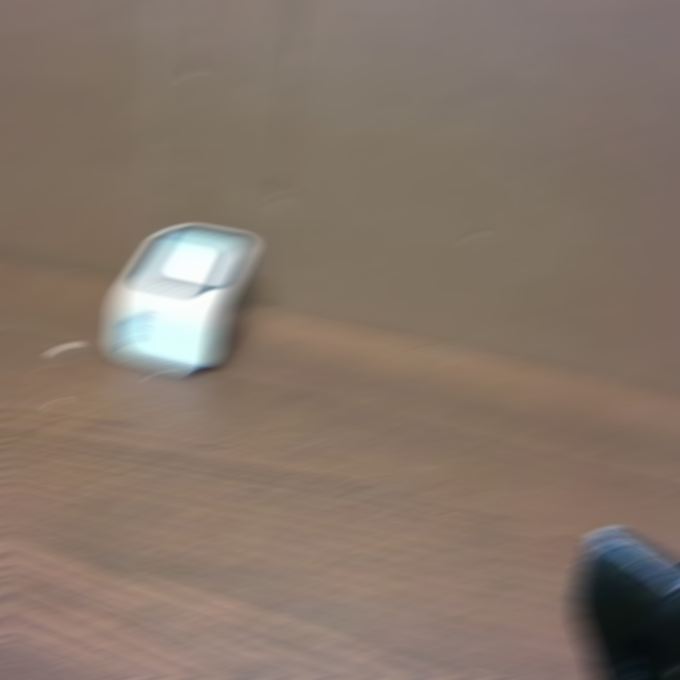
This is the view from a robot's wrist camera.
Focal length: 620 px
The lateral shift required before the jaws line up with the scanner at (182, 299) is 8 centimeters to the left.
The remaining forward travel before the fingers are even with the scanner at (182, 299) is 40 centimeters.
